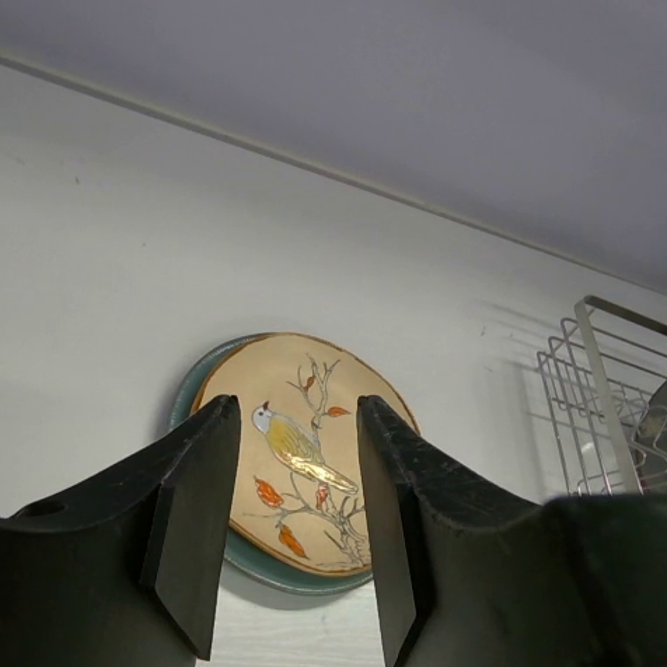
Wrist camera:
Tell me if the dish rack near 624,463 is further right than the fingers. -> Yep.
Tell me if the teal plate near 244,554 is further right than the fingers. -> Nope.
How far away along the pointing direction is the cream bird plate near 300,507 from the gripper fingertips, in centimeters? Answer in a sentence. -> The remaining forward travel before the fingers are even with the cream bird plate near 300,507 is 7.6 cm.
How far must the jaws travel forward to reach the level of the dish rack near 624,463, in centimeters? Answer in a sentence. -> Along the gripper's pointing direction, the dish rack near 624,463 lies ahead of the fingertips by 12.8 cm.
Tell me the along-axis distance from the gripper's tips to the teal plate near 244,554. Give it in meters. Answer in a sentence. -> The along-axis distance from the fingertips to the teal plate near 244,554 works out to 0.040 m.
